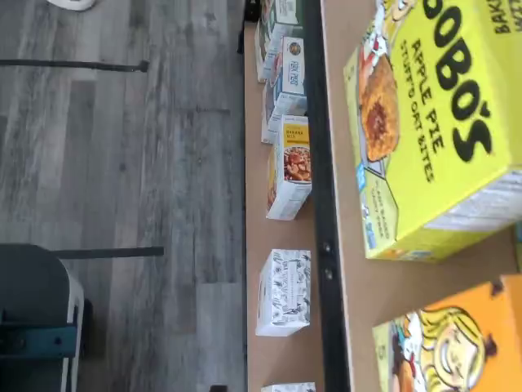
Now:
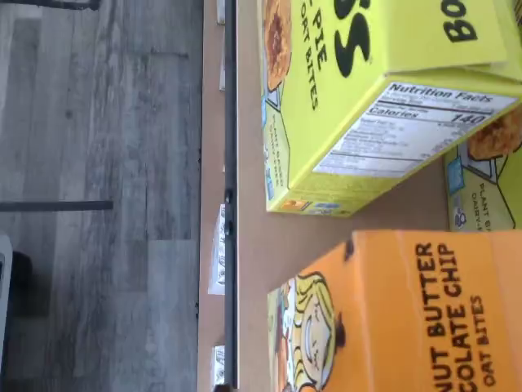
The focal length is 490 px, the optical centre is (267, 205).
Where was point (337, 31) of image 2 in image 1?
[455, 128]
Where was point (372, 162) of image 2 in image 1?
[475, 220]
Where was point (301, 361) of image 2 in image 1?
[436, 375]
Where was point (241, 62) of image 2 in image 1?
[336, 135]
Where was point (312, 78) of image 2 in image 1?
[427, 158]
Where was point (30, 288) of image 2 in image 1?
[87, 331]
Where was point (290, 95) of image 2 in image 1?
[398, 168]
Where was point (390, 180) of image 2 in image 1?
[481, 234]
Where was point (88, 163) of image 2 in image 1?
[140, 212]
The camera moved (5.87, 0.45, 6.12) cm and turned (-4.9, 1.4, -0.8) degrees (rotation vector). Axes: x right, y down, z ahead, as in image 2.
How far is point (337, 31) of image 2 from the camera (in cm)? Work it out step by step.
Match in image 1: (455, 128)
Lens distortion: small
Without the rotation = (455, 128) rotated by (4.9, -1.4, 0.8) degrees = (446, 88)
Parallax in x = 446 − 337 = 109 px
Pixels from centre = 446 − 267 = 179 px
Depth = (focal length × move right − pixels from centre × move ahead) / parallax = (490 × 5.87 − 179 × 6.12) / 109 = (2876.3 − 1095.48) / 109 = 1780.82 / 109 = 16.3 cm
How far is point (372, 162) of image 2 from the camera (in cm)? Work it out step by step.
Match in image 1: (475, 220)
Lens distortion: small
Without the rotation = (475, 220) rotated by (4.9, -1.4, 0.8) degrees = (461, 181)
Parallax in x = 461 − 372 = 89 px
Pixels from centre = 461 − 267 = 194 px
Depth = (focal length × move right − pixels from centre × move ahead) / parallax = (490 × 5.87 − 194 × 6.12) / 89 = (2876.3 − 1187.28) / 89 = 1689.02 / 89 = 19.0 cm
